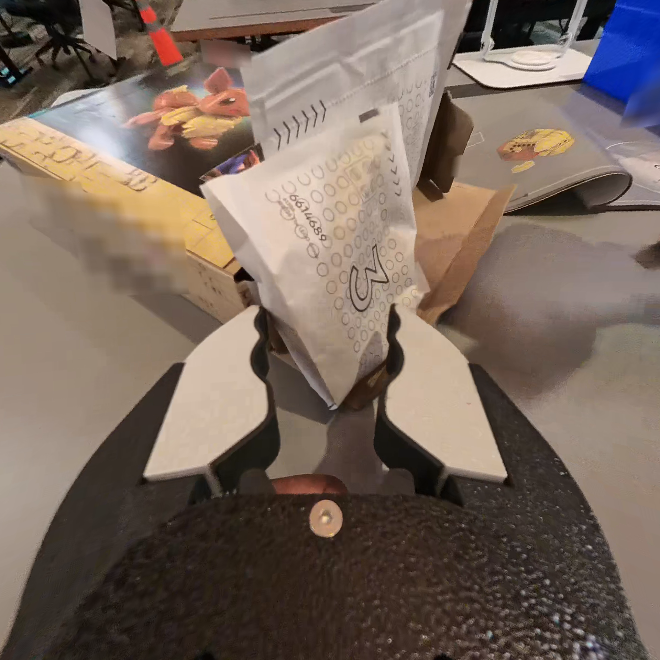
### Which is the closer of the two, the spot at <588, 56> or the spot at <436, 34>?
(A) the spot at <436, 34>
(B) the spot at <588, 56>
A

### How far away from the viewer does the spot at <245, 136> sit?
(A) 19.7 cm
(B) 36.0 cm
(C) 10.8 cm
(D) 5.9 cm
A

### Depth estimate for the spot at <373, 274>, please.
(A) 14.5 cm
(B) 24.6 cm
A

